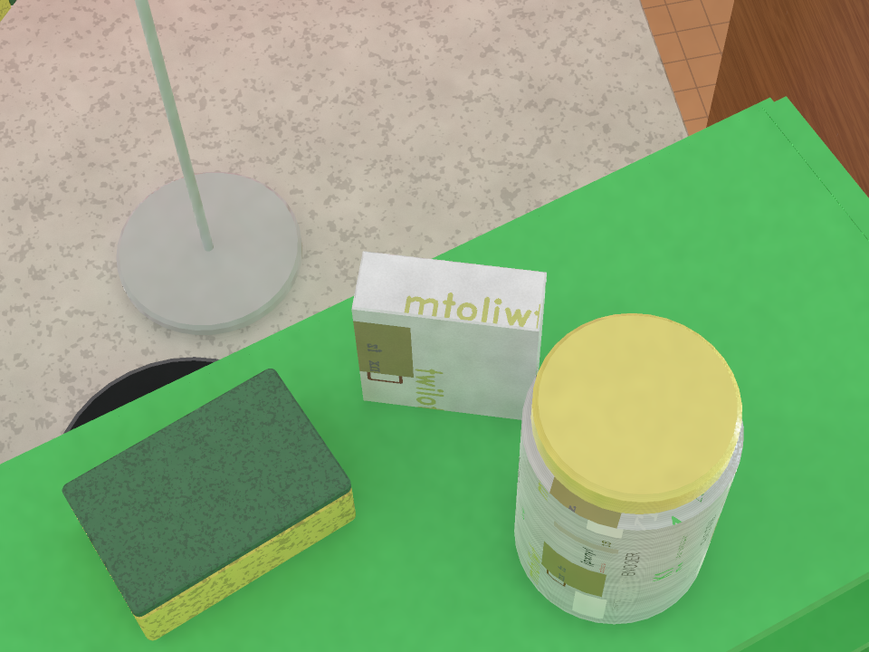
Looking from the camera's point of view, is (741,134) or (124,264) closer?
(741,134)

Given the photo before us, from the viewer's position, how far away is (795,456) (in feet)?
2.267

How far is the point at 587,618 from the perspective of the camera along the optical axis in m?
0.650

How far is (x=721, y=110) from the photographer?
1.970 m

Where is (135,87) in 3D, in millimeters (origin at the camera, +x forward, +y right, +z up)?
(1413, -264, 210)

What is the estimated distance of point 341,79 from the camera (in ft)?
4.637

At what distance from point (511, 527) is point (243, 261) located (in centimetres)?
67.3

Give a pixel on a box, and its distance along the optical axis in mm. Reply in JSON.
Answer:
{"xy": [447, 333], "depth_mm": 641}

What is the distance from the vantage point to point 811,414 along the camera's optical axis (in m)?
0.701

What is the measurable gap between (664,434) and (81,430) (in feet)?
0.910

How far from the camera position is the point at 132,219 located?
1331 millimetres

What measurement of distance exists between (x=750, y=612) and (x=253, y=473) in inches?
8.32

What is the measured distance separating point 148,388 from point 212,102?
0.310 metres

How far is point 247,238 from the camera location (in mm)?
1320

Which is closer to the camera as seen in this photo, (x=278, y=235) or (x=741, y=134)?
(x=741, y=134)

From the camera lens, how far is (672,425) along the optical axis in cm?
55.7

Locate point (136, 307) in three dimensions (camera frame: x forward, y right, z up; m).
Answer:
(1.302, -0.242, 0.015)

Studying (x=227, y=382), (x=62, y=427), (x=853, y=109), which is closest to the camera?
(x=227, y=382)
